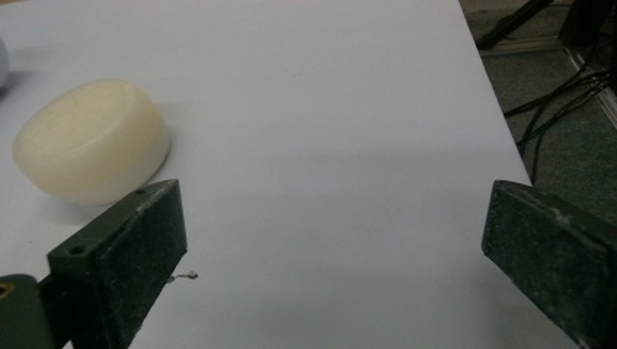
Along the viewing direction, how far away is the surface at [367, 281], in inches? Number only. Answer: 4.6
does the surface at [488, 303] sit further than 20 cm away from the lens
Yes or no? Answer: no
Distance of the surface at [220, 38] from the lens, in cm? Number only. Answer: 25.2
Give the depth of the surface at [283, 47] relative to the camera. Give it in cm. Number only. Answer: 22.4
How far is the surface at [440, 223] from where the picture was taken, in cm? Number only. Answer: 12.7
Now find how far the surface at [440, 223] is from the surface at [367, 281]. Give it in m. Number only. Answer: 0.038
